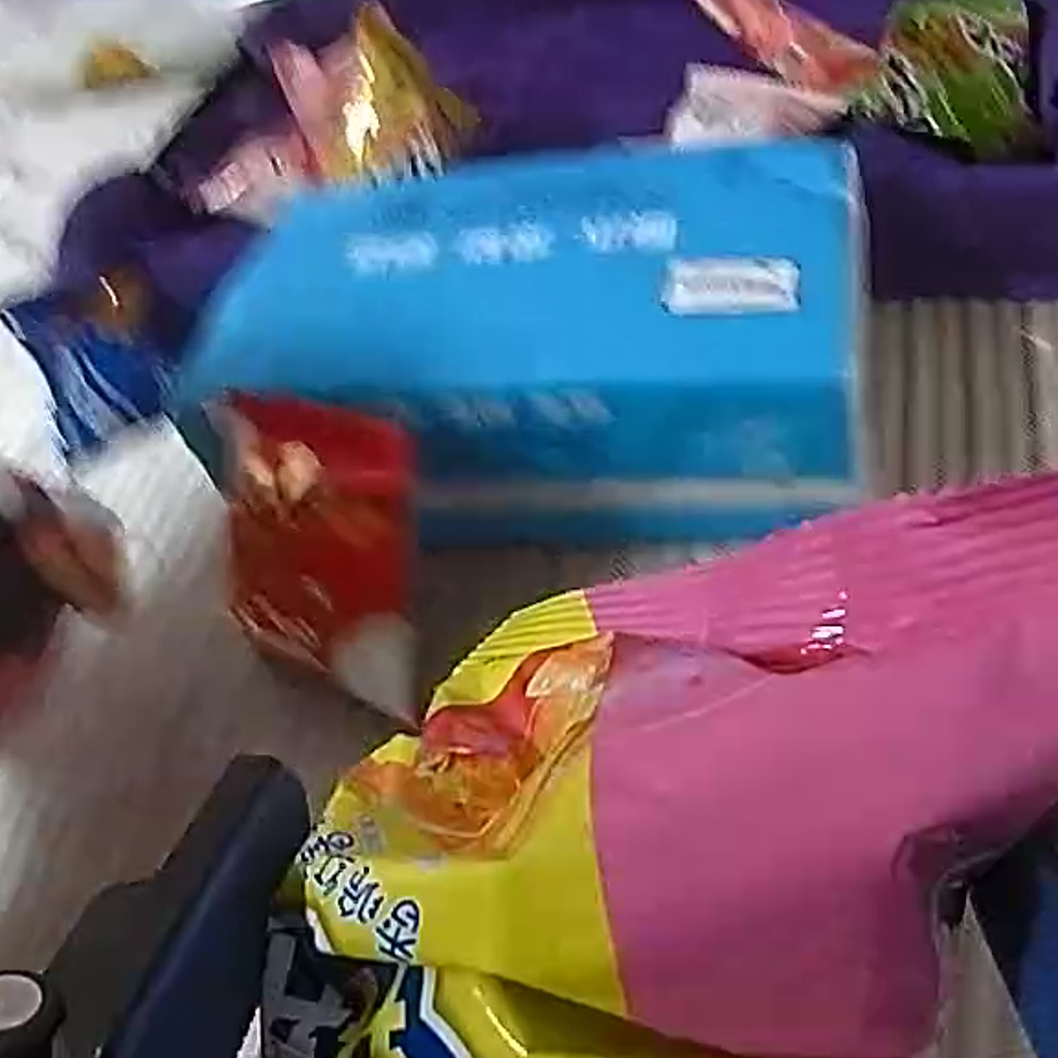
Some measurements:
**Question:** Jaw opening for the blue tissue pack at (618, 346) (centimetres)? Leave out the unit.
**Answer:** 9.5

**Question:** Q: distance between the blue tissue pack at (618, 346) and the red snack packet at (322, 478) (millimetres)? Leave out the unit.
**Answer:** 65

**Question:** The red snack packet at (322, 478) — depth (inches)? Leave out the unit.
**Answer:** 8.8

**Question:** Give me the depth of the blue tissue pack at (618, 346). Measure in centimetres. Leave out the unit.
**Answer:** 22.4

